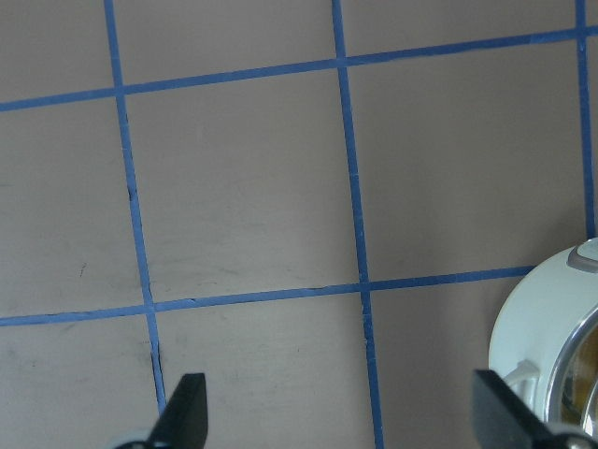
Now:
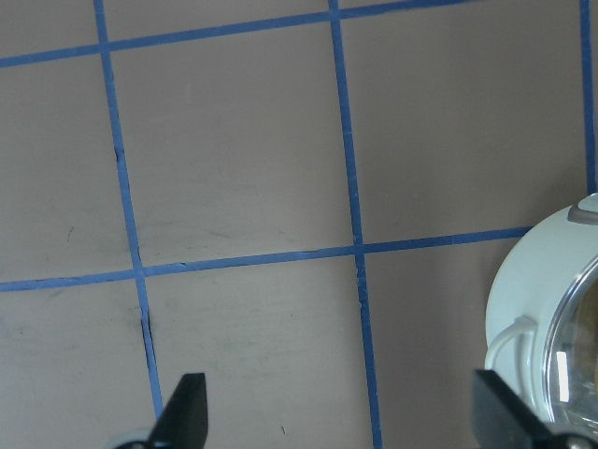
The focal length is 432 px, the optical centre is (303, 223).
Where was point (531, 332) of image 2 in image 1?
[533, 378]
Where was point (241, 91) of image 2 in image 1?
[251, 133]
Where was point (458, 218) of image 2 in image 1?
[461, 257]
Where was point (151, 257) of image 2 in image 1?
[162, 293]
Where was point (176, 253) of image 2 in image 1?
[186, 290]
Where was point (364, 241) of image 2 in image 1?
[370, 279]
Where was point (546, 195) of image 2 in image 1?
[547, 236]
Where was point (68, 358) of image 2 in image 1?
[79, 391]
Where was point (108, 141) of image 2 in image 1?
[122, 181]
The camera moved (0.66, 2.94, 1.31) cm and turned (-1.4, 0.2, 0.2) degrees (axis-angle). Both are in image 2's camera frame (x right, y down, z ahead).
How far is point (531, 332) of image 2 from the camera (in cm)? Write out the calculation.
In image 1: (533, 378)
Lens distortion: small
With the camera's turn undone = (533, 378) rotated by (1.4, -0.2, -0.2) degrees = (530, 365)
Parallax in y = 365 − 332 = 33 px
Pixels from centre = 365 − 223 = 142 px
Depth = (focal length × move down − pixels from centre × move ahead) / parallax = (432 × 2.94 − 142 × 1.31) / 33 = (1270.08 − 186.02) / 33 = 1084.06 / 33 = 32.9 cm
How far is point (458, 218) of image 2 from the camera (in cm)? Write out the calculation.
In image 1: (461, 257)
Lens distortion: small
With the camera's turn undone = (461, 257) rotated by (1.4, -0.2, -0.2) degrees = (459, 246)
Parallax in y = 246 − 218 = 28 px
Pixels from centre = 246 − 223 = 23 px
Depth = (focal length × move down − pixels from centre × move ahead) / parallax = (432 × 2.94 − 23 × 1.31) / 28 = (1270.08 − 30.13) / 28 = 1239.95 / 28 = 44.3 cm
